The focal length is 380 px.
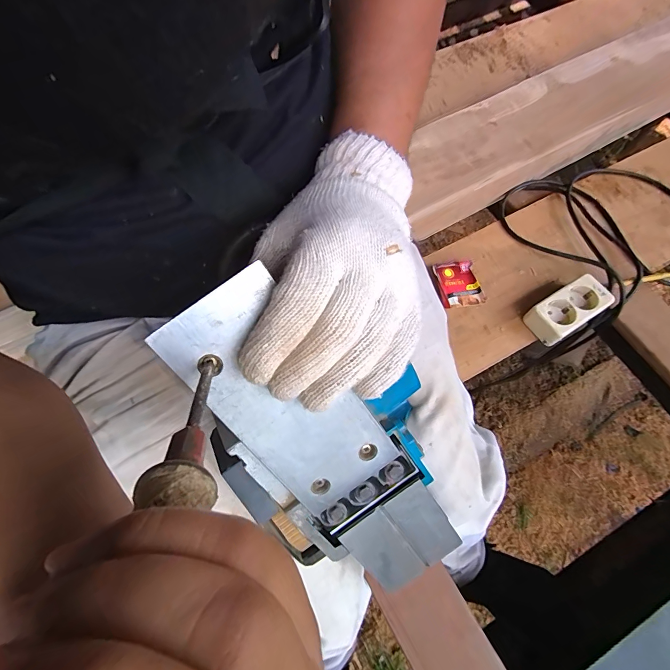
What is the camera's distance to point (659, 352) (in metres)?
0.560

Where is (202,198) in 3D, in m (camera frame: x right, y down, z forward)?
(-0.078, -0.080, 0.221)

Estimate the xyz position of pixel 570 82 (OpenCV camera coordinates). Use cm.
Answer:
(41.7, -44.7, 66.4)

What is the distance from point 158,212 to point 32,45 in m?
0.101

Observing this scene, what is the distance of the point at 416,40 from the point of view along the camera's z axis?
27.0 centimetres

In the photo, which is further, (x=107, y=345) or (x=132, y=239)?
(x=107, y=345)

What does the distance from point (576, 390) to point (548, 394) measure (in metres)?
0.099

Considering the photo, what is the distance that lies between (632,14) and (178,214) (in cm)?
119.4

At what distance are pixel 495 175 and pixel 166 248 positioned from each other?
1.762 feet

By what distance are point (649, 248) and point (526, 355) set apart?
0.998 metres

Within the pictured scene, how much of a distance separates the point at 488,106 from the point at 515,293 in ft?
1.067

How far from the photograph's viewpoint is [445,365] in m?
0.362

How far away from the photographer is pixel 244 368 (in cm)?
19.8

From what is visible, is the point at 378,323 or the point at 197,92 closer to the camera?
the point at 197,92

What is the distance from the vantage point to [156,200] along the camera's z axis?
0.212 meters

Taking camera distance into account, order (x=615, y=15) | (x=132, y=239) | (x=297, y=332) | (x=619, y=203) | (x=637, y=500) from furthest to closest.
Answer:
1. (x=637, y=500)
2. (x=615, y=15)
3. (x=619, y=203)
4. (x=132, y=239)
5. (x=297, y=332)

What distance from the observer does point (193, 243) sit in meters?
0.240

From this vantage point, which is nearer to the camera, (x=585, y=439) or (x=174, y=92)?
(x=174, y=92)

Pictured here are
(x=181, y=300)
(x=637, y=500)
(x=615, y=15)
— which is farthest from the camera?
(x=637, y=500)

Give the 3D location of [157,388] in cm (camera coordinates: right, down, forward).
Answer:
(-13.7, 4.1, 29.0)

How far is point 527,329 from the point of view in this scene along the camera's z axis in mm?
542

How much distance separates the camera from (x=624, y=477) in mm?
1435

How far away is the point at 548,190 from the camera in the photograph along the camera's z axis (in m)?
0.642
